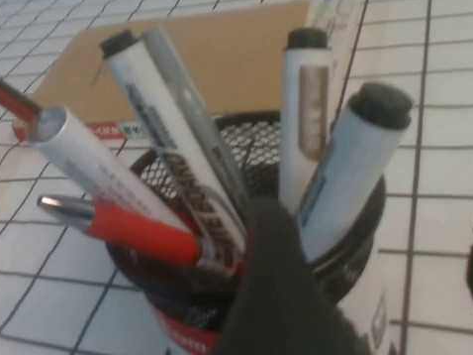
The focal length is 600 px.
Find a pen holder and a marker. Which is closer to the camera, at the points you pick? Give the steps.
Pen holder: pixel (191, 312), depth ≈ 17.1 cm
Marker: pixel (371, 126), depth ≈ 14.4 cm
Comparison: 14.4 < 17.1
Answer: marker
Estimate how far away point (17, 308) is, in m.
0.322
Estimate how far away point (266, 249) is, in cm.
9.1
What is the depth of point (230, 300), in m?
0.165
